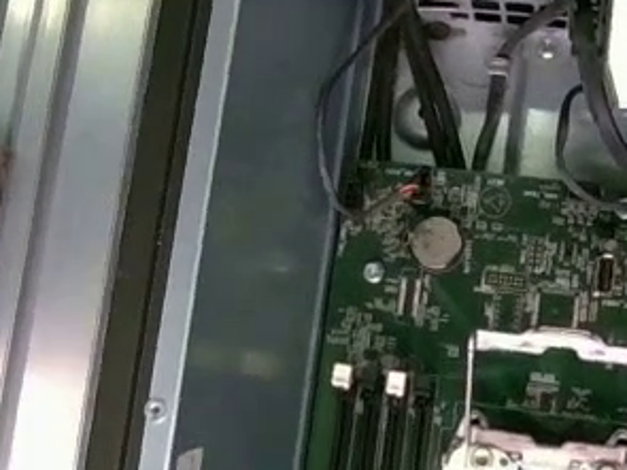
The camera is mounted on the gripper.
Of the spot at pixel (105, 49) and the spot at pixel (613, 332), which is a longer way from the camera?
Seen from the camera, of the spot at pixel (105, 49) and the spot at pixel (613, 332) the further one is the spot at pixel (105, 49).

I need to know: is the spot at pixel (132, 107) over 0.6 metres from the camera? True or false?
False

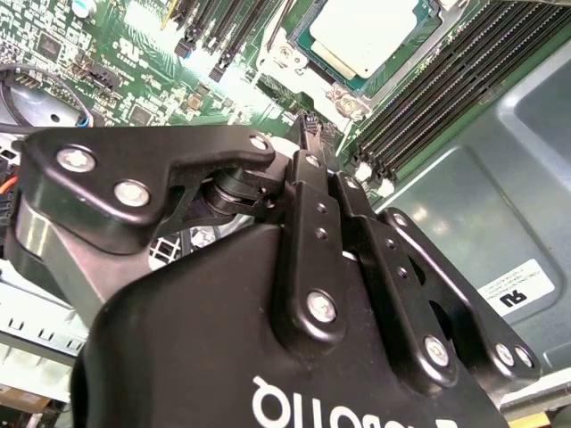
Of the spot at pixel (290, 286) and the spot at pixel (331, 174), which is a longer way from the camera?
Seen from the camera, of the spot at pixel (290, 286) and the spot at pixel (331, 174) the further one is the spot at pixel (331, 174).

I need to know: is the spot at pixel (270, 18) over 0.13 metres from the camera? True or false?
True

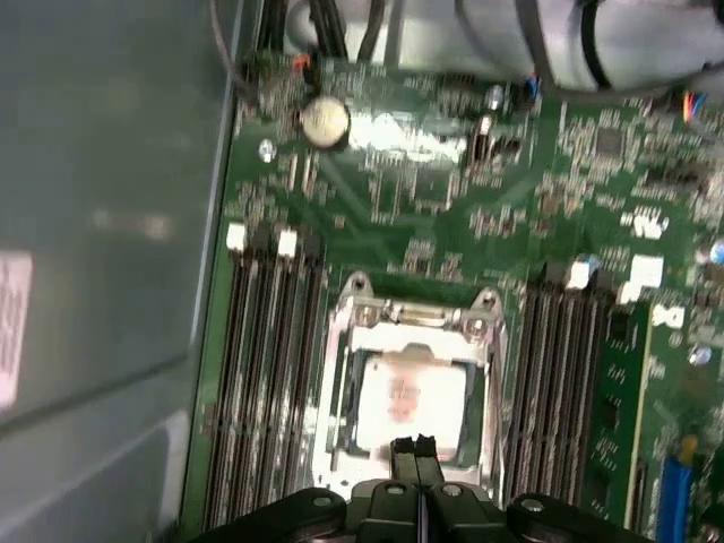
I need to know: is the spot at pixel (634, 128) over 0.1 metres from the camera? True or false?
True

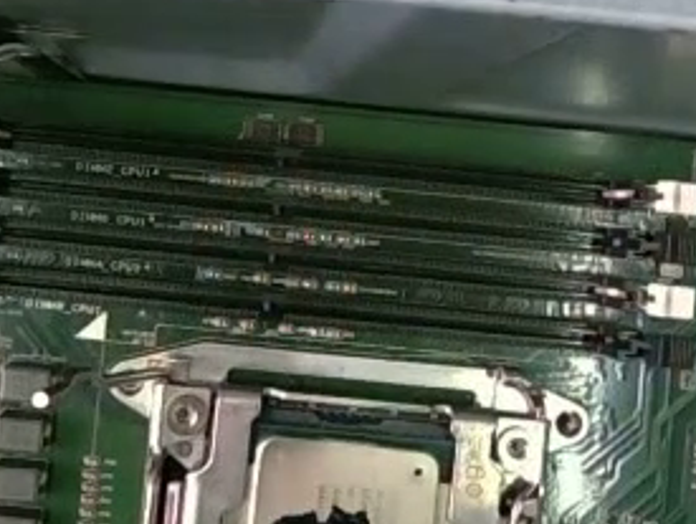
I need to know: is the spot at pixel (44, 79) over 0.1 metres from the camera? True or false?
True

